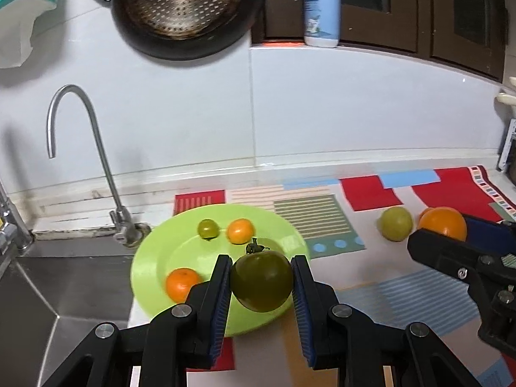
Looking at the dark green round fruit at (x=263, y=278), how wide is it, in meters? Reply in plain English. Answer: A gripper closing on the dark green round fruit at (x=263, y=278) needs an opening of about 0.027 meters.
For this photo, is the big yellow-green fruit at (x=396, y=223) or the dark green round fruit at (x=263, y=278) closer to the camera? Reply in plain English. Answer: Comparing the big yellow-green fruit at (x=396, y=223) and the dark green round fruit at (x=263, y=278), the smaller distance from the camera belongs to the dark green round fruit.
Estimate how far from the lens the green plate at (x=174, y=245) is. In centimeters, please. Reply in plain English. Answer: The camera sees the green plate at (x=174, y=245) at a depth of 33.8 centimeters.
